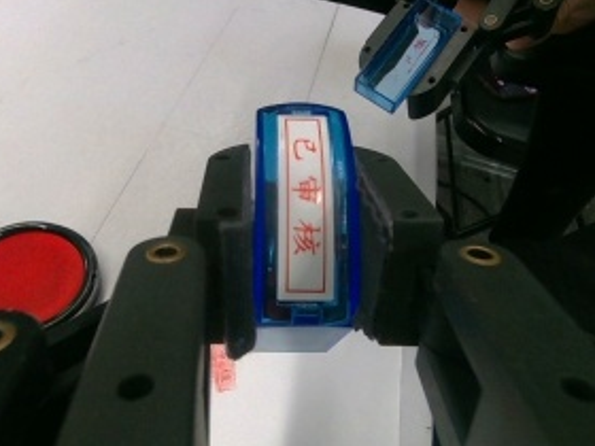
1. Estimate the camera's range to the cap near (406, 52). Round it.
8 in.
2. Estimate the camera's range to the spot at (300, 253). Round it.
4 in.
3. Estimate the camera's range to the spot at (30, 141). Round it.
11 in.
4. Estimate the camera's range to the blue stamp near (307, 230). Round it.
4 in.
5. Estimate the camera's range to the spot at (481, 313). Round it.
3 in.
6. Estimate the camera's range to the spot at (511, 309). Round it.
3 in.
